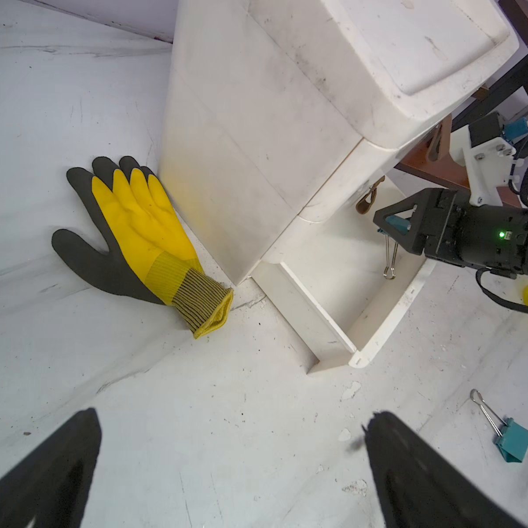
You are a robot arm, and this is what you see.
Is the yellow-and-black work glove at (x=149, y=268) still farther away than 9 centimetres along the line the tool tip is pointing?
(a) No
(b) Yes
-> (b) Yes
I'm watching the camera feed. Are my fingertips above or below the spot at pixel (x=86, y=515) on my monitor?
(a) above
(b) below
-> (a) above
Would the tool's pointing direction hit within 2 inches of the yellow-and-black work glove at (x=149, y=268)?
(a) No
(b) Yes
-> (a) No
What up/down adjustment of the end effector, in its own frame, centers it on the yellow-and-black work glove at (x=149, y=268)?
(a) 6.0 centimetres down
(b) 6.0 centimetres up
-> (a) 6.0 centimetres down
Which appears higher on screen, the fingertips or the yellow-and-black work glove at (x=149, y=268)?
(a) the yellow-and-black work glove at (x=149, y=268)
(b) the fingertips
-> (a) the yellow-and-black work glove at (x=149, y=268)
